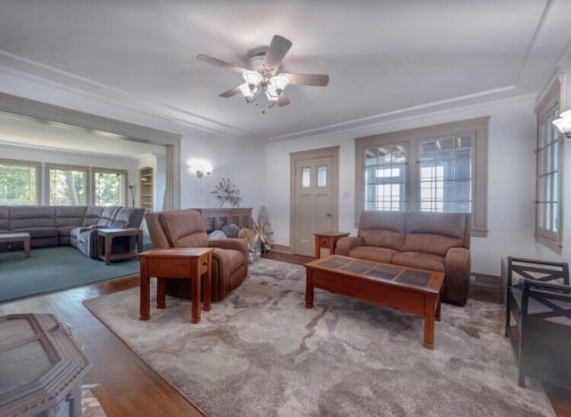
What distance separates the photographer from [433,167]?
4.20 m

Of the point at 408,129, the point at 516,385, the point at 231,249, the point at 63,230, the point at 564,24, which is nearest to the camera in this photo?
the point at 516,385

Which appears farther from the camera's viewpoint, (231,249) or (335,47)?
(231,249)

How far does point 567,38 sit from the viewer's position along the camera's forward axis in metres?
2.23

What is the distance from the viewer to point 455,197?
4.00 meters

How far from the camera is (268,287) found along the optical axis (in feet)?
11.0

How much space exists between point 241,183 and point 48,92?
3347 millimetres

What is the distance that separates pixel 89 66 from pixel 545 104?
5114 mm

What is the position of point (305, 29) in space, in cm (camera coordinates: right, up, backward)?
(17, 148, -218)

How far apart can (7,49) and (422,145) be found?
5.21 m

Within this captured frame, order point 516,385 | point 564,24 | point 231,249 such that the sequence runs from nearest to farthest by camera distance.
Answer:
point 516,385 → point 564,24 → point 231,249

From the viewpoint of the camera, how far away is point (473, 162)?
3.85 metres

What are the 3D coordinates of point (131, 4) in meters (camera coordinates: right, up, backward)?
(-1.13, 1.50, -1.93)

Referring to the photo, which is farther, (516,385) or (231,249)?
(231,249)

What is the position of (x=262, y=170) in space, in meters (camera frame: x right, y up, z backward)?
(-0.55, 0.90, -6.32)

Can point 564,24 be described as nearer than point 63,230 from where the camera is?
Yes

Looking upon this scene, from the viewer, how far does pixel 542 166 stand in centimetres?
326

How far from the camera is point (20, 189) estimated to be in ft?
22.8

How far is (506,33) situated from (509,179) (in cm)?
212

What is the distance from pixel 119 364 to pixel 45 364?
4.27ft

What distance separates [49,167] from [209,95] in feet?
22.0

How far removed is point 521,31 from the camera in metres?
2.18

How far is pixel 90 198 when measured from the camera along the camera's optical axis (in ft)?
26.3
